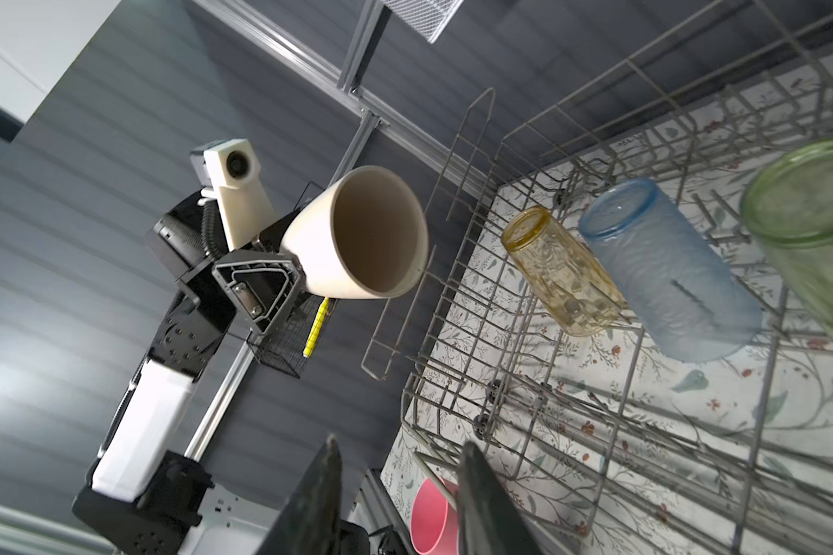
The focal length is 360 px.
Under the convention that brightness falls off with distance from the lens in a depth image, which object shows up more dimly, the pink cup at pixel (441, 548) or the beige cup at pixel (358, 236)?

The pink cup.

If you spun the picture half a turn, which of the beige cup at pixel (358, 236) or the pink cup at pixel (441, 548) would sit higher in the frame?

The pink cup.

